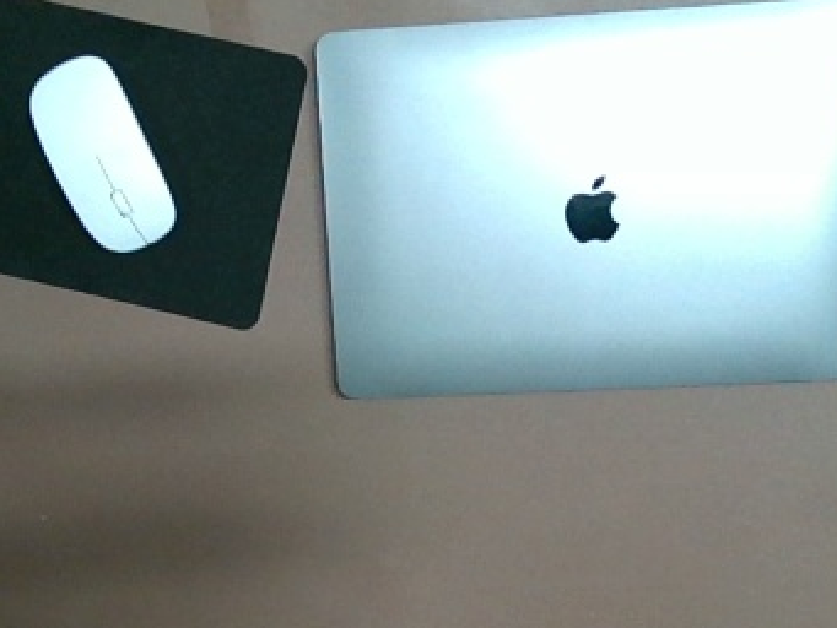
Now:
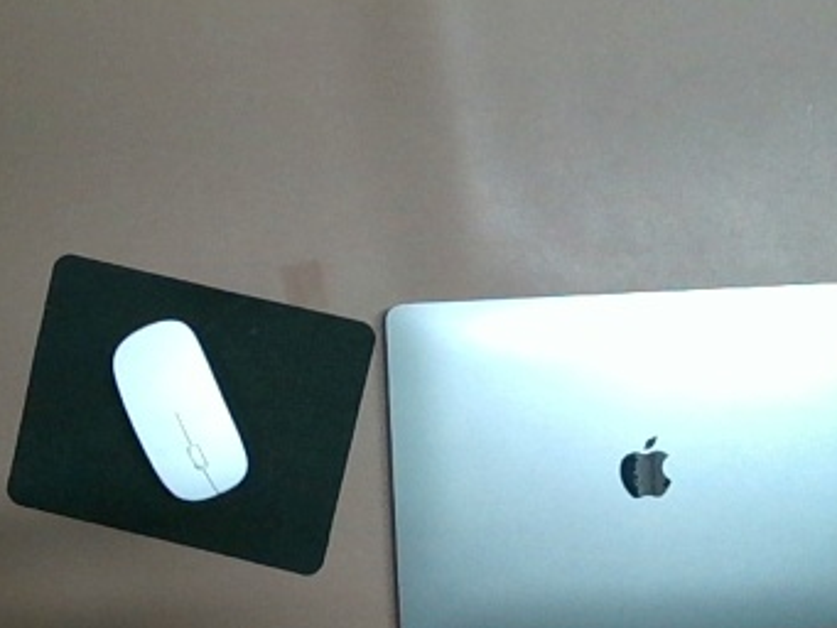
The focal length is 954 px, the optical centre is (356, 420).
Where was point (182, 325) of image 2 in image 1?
[101, 61]
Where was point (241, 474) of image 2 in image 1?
[170, 223]
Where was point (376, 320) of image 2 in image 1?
[306, 52]
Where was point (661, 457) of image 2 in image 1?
[609, 198]
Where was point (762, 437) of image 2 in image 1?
[719, 176]
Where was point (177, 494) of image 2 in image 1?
[106, 245]
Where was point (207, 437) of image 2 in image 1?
[131, 183]
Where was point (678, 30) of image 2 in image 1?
out of view
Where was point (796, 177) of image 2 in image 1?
out of view
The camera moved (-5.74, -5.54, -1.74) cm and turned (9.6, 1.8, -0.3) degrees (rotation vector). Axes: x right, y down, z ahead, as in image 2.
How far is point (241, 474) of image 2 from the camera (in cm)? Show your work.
Same point in image 1: (170, 223)
Lens distortion: small
With the camera's turn undone = (170, 223) rotated by (-9.6, -1.8, 0.3) degrees = (143, 384)
Disparity in x = 143 − 241 = -98 px
Pixels from centre = 143 − 356 = -213 px
Depth = (focal length × move right − pixels from centre × move ahead) / disparity = (954 × (-5.74) − (-213) × (-1.74)) / (-98) = (-5475.96 − 370.62) / (-98) = -5846.58 / (-98) = 59.7 cm
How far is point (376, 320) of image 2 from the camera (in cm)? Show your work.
Same point in image 1: (306, 52)
Lens distortion: small
With the camera's turn undone = (306, 52) rotated by (-9.6, -1.8, 0.3) degrees = (280, 225)
Disparity in x = 280 − 376 = -96 px
Pixels from centre = 280 − 356 = -76 px
Depth = (focal length × move right − pixels from centre × move ahead) / disparity = (954 × (-5.74) − (-76) × (-1.74)) / (-96) = (-5475.96 − 132.24) / (-96) = -5608.2 / (-96) = 58.4 cm
